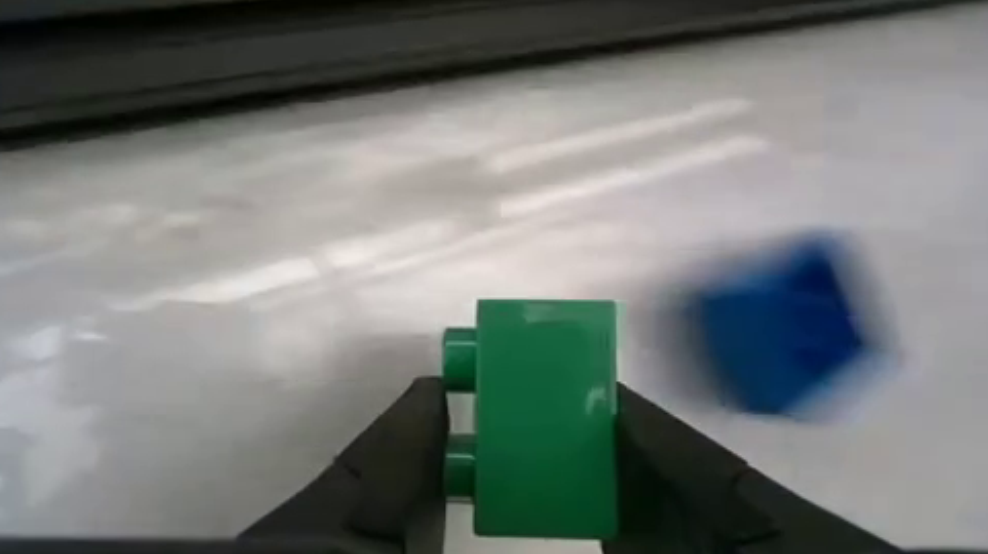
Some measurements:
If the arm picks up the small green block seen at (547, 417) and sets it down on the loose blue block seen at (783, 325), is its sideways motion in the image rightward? Yes
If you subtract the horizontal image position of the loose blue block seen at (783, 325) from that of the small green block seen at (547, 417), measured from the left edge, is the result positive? No
